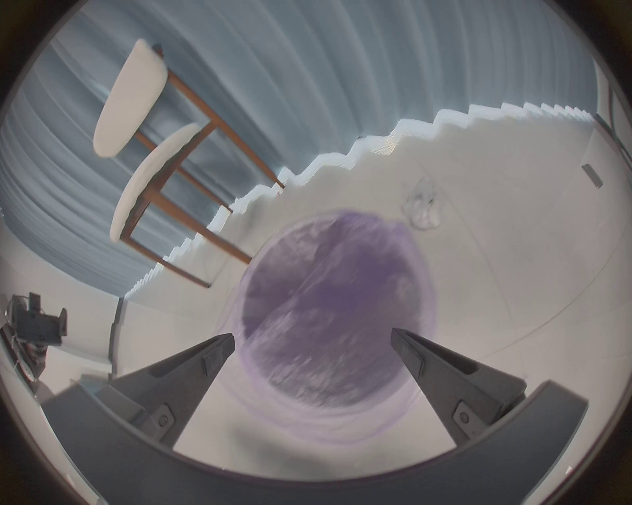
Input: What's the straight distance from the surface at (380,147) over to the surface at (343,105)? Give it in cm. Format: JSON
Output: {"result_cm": 20.8}
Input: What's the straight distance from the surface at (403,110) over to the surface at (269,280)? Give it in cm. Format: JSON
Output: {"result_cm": 76.8}
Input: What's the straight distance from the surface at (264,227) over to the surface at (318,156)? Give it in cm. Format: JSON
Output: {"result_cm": 38.0}
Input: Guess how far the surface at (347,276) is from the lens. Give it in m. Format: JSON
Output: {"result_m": 0.164}
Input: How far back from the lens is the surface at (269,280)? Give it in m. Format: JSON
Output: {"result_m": 0.242}
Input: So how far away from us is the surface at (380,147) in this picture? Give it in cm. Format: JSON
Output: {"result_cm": 56.7}
